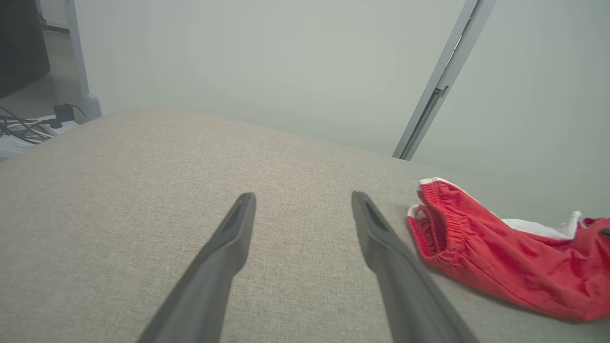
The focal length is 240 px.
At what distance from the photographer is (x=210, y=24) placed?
2.073 feet

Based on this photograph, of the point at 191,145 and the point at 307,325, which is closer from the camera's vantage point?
the point at 307,325

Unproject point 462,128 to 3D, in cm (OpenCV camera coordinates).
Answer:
(50.1, -13.6, 76.2)

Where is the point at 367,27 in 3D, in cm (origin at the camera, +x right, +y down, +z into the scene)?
(16.1, -37.1, 63.2)

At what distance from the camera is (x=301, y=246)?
0.226m

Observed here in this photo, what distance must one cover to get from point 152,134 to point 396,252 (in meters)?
0.382

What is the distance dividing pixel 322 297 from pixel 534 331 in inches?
8.19

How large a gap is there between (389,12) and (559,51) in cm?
49.4

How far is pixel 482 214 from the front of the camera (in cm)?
26.0

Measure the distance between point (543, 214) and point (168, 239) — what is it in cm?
60.5

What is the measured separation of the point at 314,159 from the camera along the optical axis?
1.252 ft

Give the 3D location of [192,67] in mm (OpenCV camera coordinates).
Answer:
(-311, -288, 683)

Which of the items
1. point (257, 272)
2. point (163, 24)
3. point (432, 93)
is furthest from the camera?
point (432, 93)

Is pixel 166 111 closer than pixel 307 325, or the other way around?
pixel 307 325

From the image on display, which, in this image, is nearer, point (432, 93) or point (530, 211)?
point (530, 211)

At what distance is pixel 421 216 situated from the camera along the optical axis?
277mm

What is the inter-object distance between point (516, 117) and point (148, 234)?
97.7 cm

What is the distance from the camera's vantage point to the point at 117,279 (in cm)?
17.0

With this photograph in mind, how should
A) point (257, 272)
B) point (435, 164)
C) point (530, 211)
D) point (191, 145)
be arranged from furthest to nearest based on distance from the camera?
point (435, 164) > point (530, 211) > point (191, 145) > point (257, 272)

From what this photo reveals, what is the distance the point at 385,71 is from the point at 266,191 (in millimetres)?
570

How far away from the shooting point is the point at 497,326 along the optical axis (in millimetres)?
204

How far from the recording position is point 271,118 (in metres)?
0.755

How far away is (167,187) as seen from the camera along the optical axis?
10.14 inches
